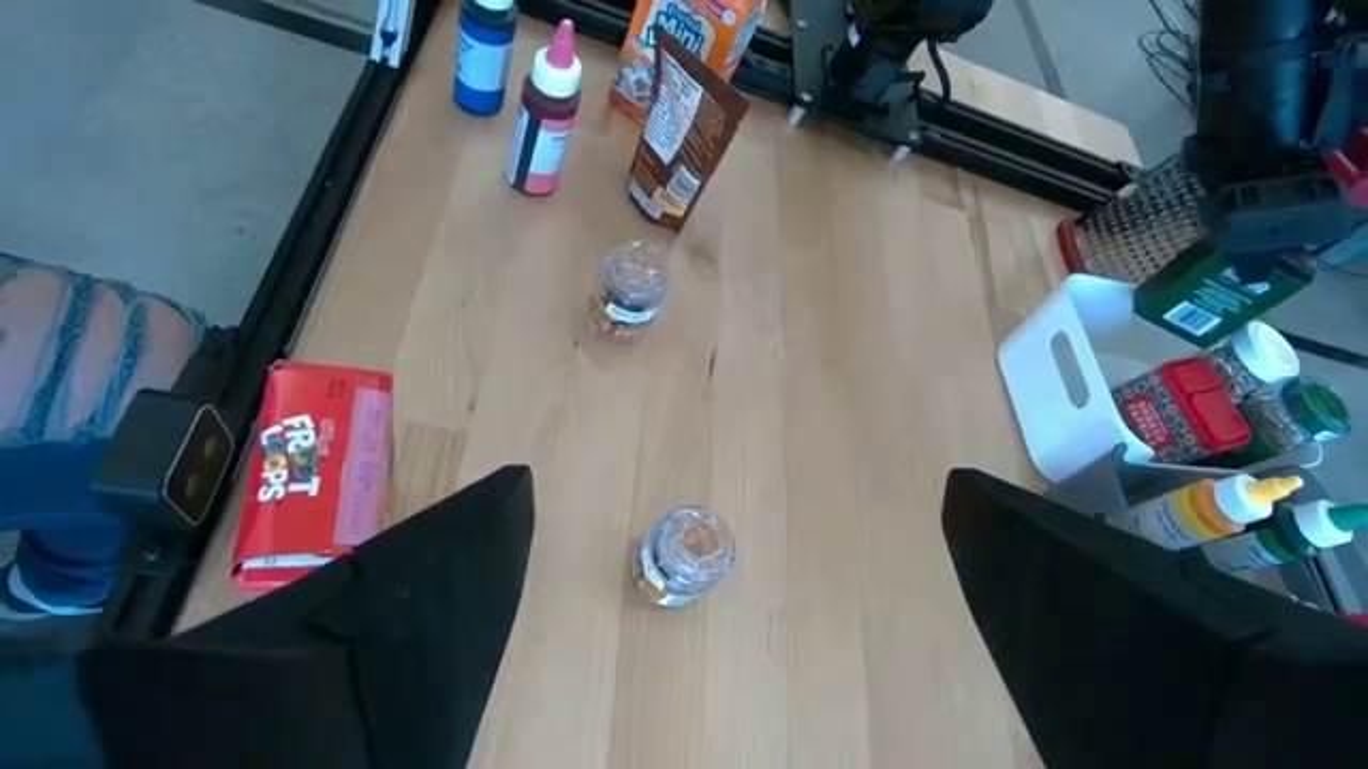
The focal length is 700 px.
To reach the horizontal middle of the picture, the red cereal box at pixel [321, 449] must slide right.
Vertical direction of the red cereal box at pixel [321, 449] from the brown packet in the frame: down
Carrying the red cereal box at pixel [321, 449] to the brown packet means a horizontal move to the right in the frame.
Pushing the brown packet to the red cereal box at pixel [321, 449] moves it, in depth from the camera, closer
